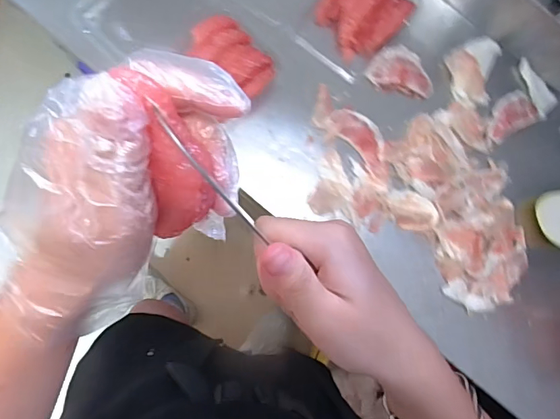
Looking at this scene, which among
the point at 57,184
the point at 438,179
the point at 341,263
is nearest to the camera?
the point at 57,184

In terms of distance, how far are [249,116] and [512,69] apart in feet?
1.337

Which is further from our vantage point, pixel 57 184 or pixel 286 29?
pixel 286 29

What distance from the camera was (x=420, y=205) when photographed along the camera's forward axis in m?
0.606

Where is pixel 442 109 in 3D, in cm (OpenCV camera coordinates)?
(23.6, -14.5, 63.3)

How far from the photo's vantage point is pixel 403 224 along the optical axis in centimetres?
61.0

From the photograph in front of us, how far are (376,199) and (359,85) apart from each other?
0.165m

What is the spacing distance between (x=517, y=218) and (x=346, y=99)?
11.86 inches

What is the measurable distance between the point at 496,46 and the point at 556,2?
0.281ft

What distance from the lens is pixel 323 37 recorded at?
2.088ft

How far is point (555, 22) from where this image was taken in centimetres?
59.8

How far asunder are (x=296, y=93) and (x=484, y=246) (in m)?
0.341

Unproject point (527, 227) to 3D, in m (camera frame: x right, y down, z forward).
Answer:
(0.353, 0.025, 0.622)

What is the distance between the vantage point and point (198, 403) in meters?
0.353

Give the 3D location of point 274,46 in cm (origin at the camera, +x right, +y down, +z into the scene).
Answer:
(-0.8, -22.8, 60.8)

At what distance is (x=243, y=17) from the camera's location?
62.5 cm

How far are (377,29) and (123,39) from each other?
35.2 cm

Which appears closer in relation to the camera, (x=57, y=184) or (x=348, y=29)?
(x=57, y=184)

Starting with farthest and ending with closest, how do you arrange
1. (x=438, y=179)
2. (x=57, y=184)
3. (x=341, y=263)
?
1. (x=438, y=179)
2. (x=341, y=263)
3. (x=57, y=184)

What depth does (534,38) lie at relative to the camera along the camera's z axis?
2.066 ft

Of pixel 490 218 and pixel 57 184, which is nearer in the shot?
pixel 57 184

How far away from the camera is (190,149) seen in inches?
7.29

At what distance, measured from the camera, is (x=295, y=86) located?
1.985ft
